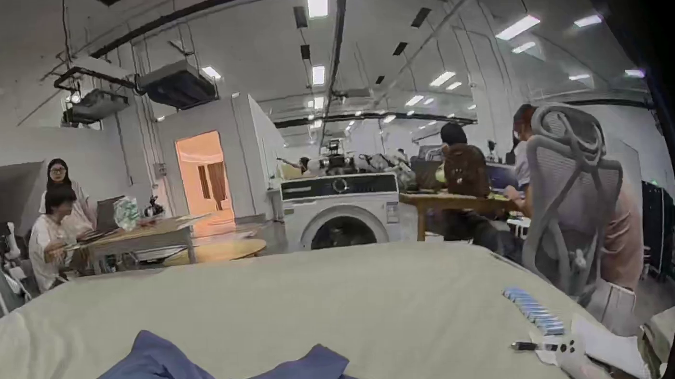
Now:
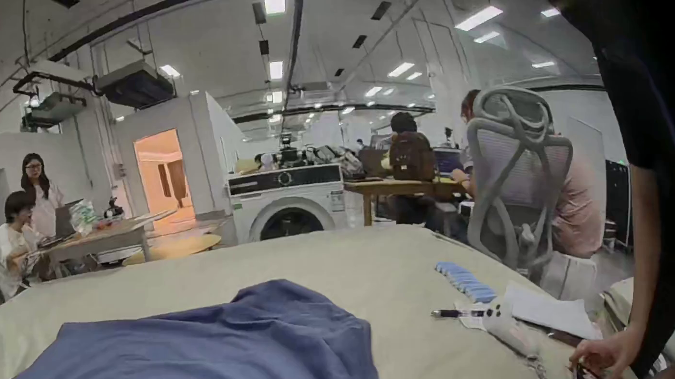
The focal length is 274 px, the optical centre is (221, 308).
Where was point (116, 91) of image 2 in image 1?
[158, 90]
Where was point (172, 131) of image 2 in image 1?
[214, 133]
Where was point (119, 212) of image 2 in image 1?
[160, 211]
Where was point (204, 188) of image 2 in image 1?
[245, 191]
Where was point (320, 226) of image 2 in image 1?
[374, 238]
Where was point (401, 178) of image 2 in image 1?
[456, 193]
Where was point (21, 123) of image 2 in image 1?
[62, 118]
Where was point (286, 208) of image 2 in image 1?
[338, 217]
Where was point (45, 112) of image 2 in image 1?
[86, 108]
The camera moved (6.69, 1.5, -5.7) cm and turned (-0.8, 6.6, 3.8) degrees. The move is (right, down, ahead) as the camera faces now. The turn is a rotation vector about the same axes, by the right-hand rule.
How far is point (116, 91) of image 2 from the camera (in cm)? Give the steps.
Same point in image 1: (158, 90)
Lens distortion: too large to triangulate
Depth by eye ≈ 390.9 cm
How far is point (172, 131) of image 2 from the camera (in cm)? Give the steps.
Same point in image 1: (214, 133)
Lens distortion: too large to triangulate
Depth by eye ≈ 533.4 cm
